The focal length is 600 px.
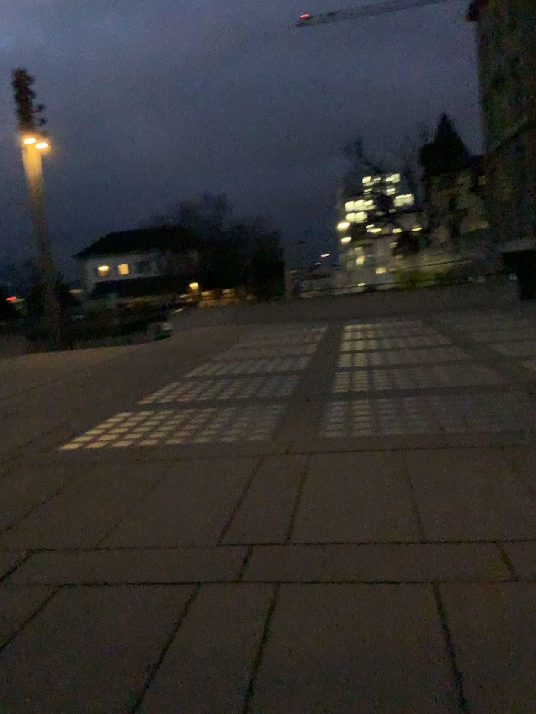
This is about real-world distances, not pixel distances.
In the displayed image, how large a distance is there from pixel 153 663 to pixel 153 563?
34.2 inches

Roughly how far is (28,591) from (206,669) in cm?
122

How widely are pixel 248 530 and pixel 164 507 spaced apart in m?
0.74

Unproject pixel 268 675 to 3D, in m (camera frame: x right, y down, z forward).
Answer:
(0.00, 1.21, 2.22)

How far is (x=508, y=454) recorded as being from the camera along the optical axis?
4434mm

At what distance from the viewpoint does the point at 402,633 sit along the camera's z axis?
241cm

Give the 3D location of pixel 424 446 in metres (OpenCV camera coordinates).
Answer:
(1.28, 0.79, 4.82)

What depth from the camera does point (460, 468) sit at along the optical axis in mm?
4219

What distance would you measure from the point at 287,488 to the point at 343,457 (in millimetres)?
740

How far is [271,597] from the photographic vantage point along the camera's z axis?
276 centimetres

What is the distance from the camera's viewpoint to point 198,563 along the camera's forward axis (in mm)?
3143

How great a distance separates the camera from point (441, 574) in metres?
2.83

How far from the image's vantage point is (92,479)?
185 inches

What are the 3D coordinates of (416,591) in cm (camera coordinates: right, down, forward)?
(68, 110, 270)

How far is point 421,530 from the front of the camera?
3.32 meters

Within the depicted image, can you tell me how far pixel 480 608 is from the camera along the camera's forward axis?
8.29 feet
